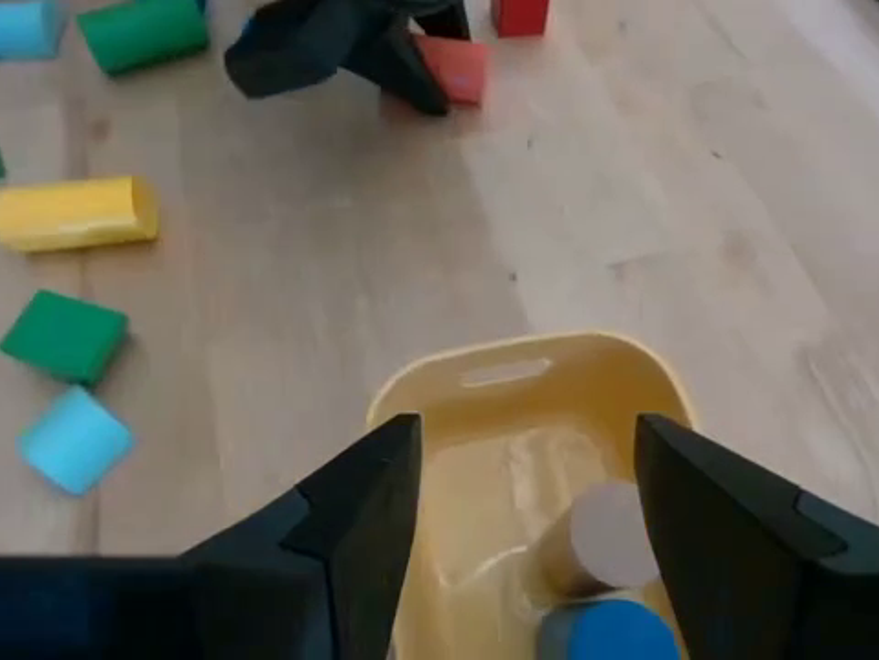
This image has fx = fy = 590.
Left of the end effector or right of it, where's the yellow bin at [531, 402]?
right

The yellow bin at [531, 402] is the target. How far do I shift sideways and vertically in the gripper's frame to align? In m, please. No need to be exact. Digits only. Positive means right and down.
(0.01, 0.05)

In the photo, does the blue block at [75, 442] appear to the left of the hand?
yes

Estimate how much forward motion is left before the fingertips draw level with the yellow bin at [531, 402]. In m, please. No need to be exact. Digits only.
0.11

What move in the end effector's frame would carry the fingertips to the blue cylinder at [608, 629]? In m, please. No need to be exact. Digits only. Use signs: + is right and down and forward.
(0.03, 0.08, 0.03)

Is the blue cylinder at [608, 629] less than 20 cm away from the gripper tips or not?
yes

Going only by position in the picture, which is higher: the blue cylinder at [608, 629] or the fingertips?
the fingertips

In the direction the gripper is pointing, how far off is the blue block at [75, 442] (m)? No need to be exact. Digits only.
0.10

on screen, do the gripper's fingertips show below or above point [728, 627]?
above

